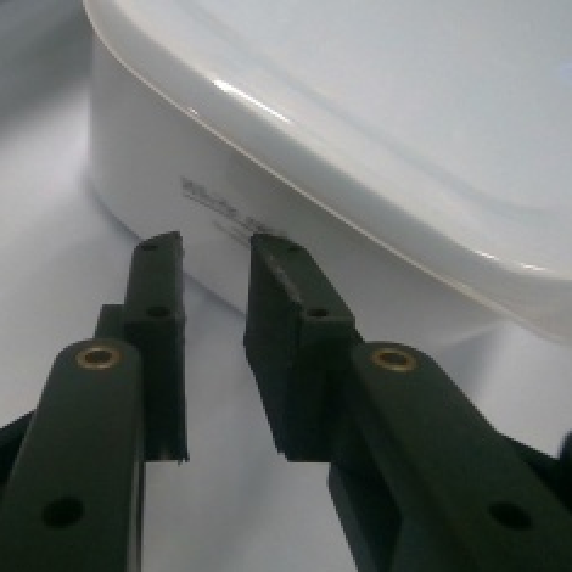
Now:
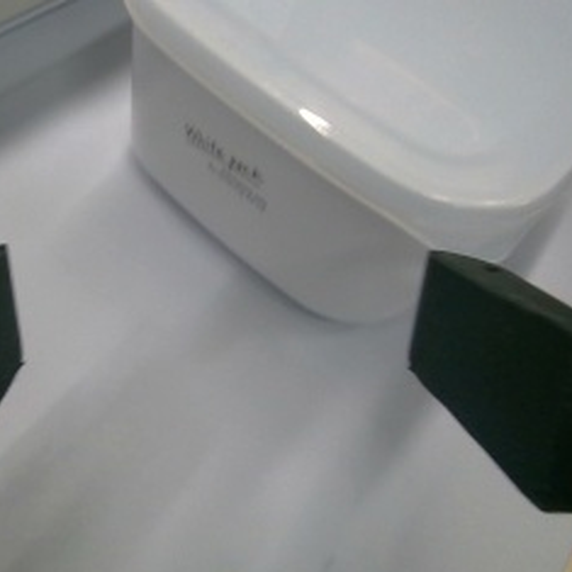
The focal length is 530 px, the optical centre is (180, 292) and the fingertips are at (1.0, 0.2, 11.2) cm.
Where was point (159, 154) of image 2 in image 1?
[132, 197]
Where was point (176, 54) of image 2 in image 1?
[155, 89]
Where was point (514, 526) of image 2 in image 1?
out of view
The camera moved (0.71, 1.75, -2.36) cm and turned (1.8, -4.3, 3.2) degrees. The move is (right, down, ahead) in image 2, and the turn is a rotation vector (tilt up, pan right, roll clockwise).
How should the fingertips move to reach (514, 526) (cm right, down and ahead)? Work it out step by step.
In image 1: out of view, so can't triangulate
Depth ≈ 13.4 cm
Right of the camera ≈ 8.6 cm
Down from the camera ≈ 6.0 cm
Offset = (right, down, depth) - fingertips = (8.6, 6.0, 13.4) - (1.0, 0.2, 11.2) = (7.6, 5.8, 2.2) cm
Is that point where the fingertips would close? no
